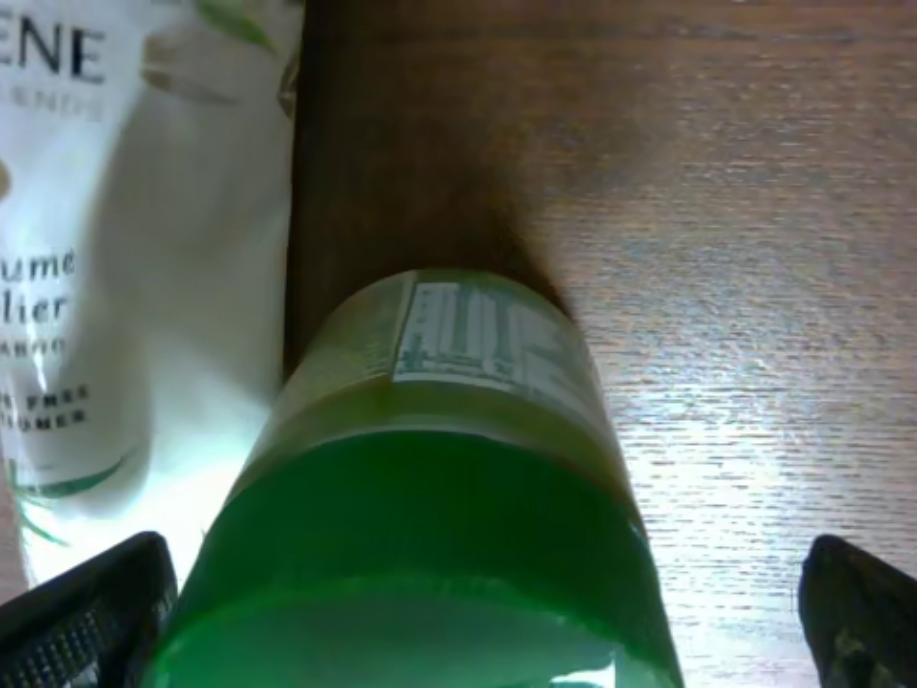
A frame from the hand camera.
gripper translation to the bottle @ (425, 557) (m) ... 0.006 left, 0.024 up, 0.023 back
